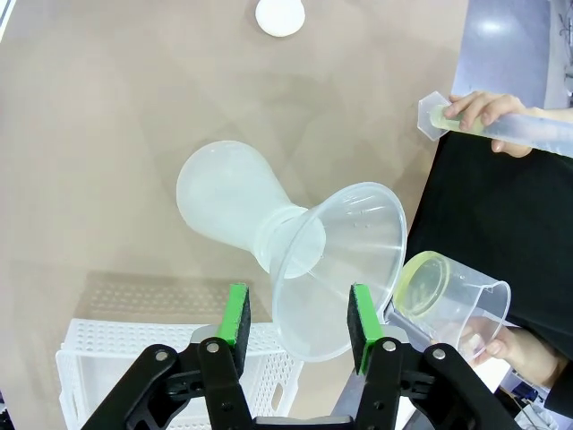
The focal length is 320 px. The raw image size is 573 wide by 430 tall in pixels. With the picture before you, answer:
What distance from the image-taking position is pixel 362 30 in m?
0.36

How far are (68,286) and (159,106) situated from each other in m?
0.22

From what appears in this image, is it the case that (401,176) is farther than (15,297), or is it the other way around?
(401,176)

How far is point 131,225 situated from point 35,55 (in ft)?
0.67

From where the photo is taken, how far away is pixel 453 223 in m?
0.45

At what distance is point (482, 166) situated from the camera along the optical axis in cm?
41.8

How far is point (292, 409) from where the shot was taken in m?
0.52

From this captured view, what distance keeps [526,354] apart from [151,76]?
599 mm

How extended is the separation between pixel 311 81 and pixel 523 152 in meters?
0.29

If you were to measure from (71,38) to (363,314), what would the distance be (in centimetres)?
33.1

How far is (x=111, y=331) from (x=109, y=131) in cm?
21.3

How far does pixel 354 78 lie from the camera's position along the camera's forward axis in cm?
37.6

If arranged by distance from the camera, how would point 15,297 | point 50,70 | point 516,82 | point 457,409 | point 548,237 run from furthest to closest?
point 516,82, point 548,237, point 15,297, point 50,70, point 457,409

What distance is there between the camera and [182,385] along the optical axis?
0.09m

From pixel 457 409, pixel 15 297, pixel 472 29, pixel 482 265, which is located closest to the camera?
pixel 457 409

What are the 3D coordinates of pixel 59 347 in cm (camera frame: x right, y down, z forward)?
(-27.5, 15.5, 30.0)

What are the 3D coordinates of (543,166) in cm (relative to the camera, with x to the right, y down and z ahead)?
(35.0, -7.2, 34.3)

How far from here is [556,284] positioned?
321 millimetres

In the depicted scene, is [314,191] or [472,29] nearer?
[314,191]

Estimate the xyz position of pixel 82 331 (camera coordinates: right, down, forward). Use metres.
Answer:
(-0.221, 0.121, 0.286)

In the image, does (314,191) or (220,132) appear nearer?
(220,132)

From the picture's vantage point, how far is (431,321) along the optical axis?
310 millimetres

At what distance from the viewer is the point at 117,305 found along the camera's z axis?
12.77 inches
